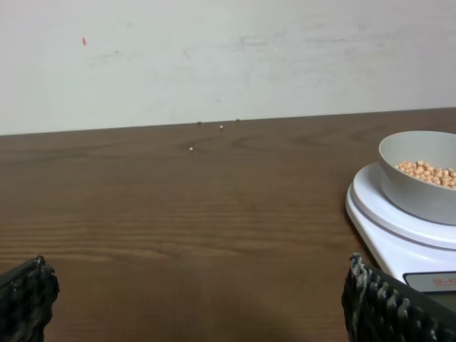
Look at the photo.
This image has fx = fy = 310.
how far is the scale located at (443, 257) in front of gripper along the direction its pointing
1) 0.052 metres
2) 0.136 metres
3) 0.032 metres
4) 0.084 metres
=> 2
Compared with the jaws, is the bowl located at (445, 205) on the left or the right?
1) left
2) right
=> 2
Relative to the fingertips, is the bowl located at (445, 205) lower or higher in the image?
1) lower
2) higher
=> 2
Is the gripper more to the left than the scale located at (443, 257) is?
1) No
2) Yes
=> 2
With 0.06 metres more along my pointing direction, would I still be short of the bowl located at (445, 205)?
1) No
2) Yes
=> 2
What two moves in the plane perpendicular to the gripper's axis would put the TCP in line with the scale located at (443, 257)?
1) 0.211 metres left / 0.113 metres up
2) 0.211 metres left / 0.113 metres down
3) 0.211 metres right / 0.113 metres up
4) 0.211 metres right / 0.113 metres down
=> 4
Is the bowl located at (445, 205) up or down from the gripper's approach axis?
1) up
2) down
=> 2
